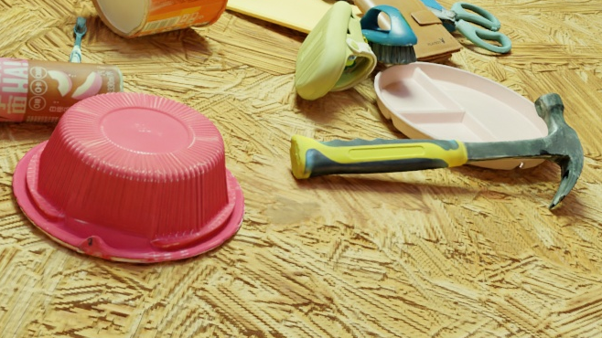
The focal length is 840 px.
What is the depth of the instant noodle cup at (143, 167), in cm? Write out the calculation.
Opposite edges: (13, 187), (241, 187)
True size across the line of sight ≈ 19.0 cm
Size in pixels = 241 - 13 = 228 px
Depth = focal length * true size / size in pixels = 840 * 19.0 / 228 = 70.0 cm
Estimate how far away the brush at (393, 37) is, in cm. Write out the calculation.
Opposite edges: (388, 5), (388, 64)
True size across the line of sight ≈ 7.6 cm
Size in pixels = 64 - 5 = 59 px
Depth = focal length * true size / size in pixels = 840 * 7.6 / 59 = 108.2 cm
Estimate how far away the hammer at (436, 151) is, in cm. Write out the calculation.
Opposite edges: (296, 177), (575, 131)
True size across the line of sight ≈ 28.8 cm
Size in pixels = sqrt((575 - 296)^2 + (177 - 131)^2) = 283 px
Depth = focal length * true size / size in pixels = 840 * 28.8 / 283 = 85.5 cm
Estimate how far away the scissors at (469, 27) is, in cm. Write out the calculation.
Opposite edges: (432, 8), (510, 50)
True size across the line of sight ≈ 13.3 cm
Size in pixels = sqrt((510 - 432)^2 + (50 - 8)^2) = 89 px
Depth = focal length * true size / size in pixels = 840 * 13.3 / 89 = 125.5 cm
